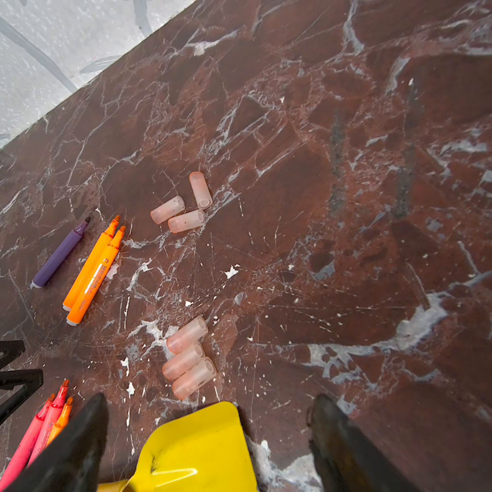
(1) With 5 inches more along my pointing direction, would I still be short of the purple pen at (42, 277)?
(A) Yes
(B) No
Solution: A
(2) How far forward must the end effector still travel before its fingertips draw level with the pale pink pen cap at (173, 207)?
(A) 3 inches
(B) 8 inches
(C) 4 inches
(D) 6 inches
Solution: B
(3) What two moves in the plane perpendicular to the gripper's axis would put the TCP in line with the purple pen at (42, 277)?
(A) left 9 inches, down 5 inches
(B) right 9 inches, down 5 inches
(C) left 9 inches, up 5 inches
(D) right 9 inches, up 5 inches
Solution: A
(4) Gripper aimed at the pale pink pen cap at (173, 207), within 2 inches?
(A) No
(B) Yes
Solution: B
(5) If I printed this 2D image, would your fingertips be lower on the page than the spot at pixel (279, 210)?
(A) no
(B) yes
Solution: B
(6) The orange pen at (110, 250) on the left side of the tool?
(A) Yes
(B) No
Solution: A
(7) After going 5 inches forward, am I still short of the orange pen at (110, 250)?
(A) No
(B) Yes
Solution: B
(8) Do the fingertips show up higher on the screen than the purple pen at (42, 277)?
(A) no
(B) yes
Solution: A
